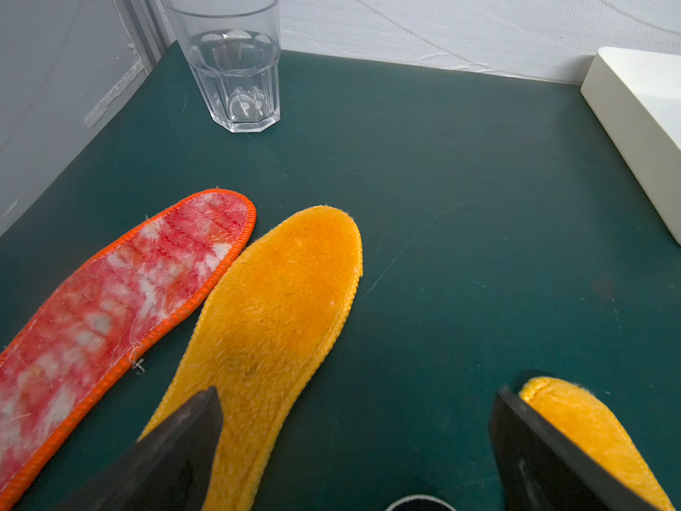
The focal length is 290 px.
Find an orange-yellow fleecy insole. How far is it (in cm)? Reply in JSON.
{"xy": [277, 305], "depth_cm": 16.2}
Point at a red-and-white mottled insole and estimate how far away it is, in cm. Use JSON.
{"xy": [138, 288], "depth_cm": 16.3}
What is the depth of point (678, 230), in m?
0.22
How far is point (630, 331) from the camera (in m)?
0.18
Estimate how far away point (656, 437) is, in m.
0.15
